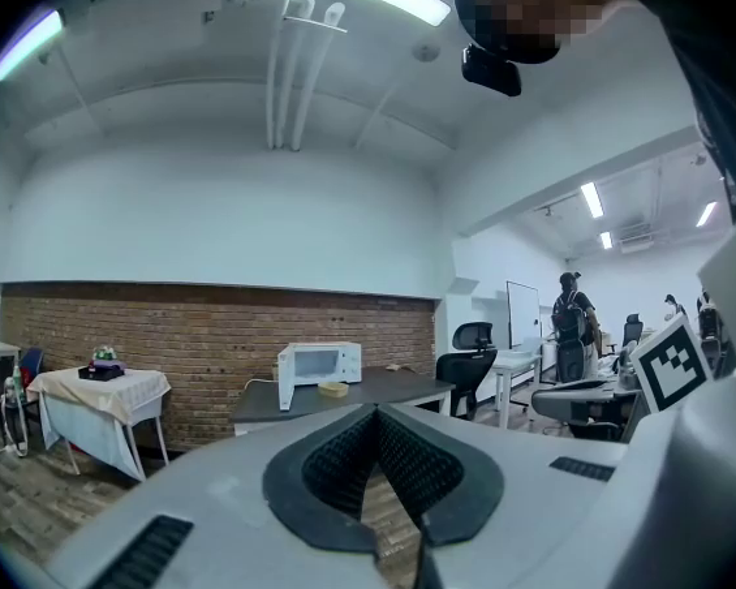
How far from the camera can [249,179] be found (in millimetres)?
1385

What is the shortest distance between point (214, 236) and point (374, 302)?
1427mm

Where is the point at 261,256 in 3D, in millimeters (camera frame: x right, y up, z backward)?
(-787, 291, -1351)

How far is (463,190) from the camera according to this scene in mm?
1899

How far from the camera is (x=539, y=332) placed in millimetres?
2692

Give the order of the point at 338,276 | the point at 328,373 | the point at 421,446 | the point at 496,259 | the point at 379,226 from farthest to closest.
the point at 496,259 > the point at 379,226 > the point at 338,276 > the point at 328,373 > the point at 421,446

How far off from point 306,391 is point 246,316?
2.581 feet

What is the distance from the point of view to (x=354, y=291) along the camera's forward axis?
1.62 m

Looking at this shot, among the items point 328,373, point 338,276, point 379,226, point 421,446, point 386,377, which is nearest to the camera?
point 421,446

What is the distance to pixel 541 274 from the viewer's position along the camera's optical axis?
3409 mm

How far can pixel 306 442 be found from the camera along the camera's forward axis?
6.5 centimetres

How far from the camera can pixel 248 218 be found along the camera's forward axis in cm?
134.5

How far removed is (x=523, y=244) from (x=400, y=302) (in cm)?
311.6

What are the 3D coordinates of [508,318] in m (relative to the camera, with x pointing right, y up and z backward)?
(2.055, -0.329, -2.503)

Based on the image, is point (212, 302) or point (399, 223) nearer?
point (212, 302)

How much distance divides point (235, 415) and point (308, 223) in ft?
4.61

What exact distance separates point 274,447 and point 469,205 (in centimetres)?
229.1

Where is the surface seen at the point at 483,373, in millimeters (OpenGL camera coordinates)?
(851, -570, -1253)

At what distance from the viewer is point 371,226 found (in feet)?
5.88

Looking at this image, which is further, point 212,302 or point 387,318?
point 387,318

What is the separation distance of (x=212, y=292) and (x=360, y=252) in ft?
4.03

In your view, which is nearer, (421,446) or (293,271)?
(421,446)

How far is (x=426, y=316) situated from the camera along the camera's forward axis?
2.06 m
